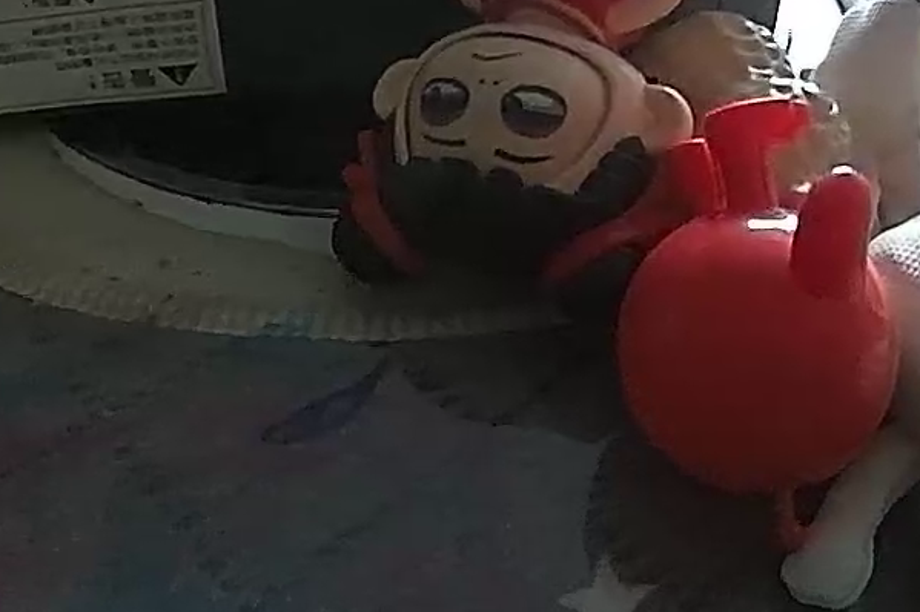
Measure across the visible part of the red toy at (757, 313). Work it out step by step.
Actual size ≈ 6.0 cm
Endpoints: (659, 450), (857, 174)
Apparent size = √((857 − 659)² + (450 − 174)²) = 340 px
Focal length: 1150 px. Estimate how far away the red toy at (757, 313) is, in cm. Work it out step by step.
Depth = focal length × actual size ÷ apparent size = 1150 × 6.0 ÷ 340 = 20.3 cm
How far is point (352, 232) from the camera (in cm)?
23.4
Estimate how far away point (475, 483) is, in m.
0.207
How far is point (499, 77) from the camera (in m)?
0.210
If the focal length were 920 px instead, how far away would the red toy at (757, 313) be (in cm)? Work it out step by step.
Depth = focal length × actual size ÷ apparent size = 920 × 6.0 ÷ 340 = 16.2 cm
